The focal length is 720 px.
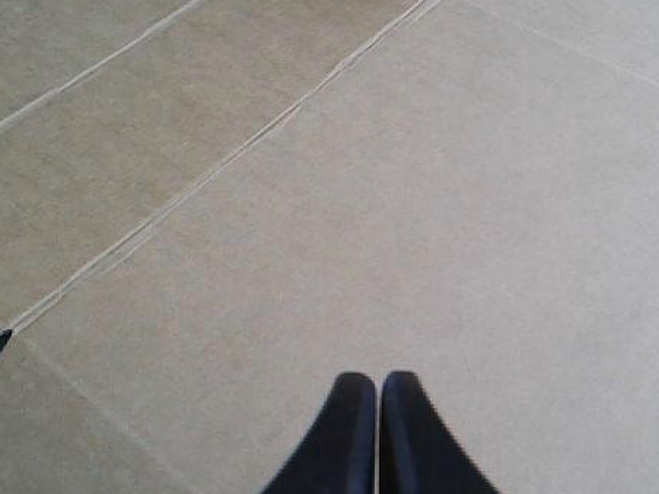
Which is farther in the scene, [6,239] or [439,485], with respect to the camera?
[6,239]

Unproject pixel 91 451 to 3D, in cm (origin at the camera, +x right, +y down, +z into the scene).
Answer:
(-7.9, 6.8, 24.7)

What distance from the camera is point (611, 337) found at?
0.268 meters

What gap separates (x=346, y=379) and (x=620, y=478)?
164 mm

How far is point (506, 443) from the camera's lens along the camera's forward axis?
24.5cm

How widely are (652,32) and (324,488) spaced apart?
1.201 ft

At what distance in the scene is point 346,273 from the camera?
0.943 ft

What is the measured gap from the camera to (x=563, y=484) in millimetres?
237

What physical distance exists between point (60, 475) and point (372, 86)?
0.718ft

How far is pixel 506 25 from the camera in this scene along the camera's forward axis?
381 mm

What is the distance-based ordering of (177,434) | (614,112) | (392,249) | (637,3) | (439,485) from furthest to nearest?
(637,3) → (614,112) → (392,249) → (177,434) → (439,485)

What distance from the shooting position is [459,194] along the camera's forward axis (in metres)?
0.311

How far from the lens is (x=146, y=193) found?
12.41 inches

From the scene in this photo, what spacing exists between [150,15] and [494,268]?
0.235 m

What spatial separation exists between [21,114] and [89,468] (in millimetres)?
183

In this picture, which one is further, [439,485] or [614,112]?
[614,112]

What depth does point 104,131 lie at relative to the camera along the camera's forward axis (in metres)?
0.339

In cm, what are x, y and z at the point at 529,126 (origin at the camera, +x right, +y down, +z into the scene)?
(9.5, -5.7, 33.5)

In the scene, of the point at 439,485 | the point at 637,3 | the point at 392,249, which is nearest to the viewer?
the point at 439,485

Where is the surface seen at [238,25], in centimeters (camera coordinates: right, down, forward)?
(-4.8, -11.8, 38.6)

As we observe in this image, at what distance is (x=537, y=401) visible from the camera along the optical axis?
0.254 metres

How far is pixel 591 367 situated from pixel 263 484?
124mm

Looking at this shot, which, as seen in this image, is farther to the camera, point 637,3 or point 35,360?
point 637,3
